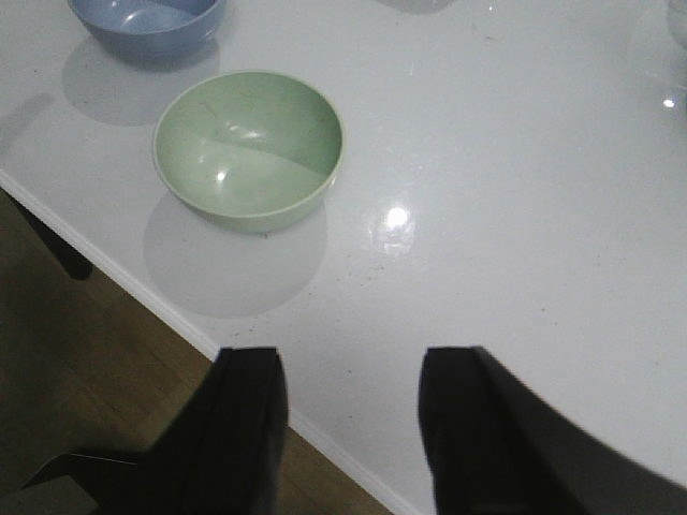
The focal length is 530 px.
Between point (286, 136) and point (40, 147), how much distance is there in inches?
7.87

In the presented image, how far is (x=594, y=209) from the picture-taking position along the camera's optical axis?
0.429 metres

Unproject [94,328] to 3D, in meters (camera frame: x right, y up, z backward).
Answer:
(-0.521, -0.178, -1.132)

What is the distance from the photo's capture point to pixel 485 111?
476mm

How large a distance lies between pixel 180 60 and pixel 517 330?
0.374 meters

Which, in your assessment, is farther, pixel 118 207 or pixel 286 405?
pixel 118 207

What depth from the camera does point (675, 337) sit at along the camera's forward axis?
0.380m

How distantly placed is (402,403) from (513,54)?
357 millimetres

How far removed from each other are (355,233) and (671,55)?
38.0cm

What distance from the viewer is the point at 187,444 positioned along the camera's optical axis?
0.272ft

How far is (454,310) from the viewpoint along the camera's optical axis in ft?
1.251

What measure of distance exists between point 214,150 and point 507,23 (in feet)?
1.076

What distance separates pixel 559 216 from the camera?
42.5cm

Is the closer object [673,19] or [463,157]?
[463,157]

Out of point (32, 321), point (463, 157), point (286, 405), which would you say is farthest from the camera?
point (32, 321)

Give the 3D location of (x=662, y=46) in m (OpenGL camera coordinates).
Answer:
(0.322, 0.198, -0.531)

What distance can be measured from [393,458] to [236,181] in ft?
0.767

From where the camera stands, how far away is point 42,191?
41.4 cm

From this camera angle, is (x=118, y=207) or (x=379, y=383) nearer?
(x=379, y=383)

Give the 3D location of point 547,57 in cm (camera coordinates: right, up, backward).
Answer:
(20.1, 18.1, -51.5)

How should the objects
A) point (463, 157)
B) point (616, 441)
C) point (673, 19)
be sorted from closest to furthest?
point (616, 441) < point (463, 157) < point (673, 19)

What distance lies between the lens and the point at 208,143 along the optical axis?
0.418 meters

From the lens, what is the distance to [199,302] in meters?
0.375
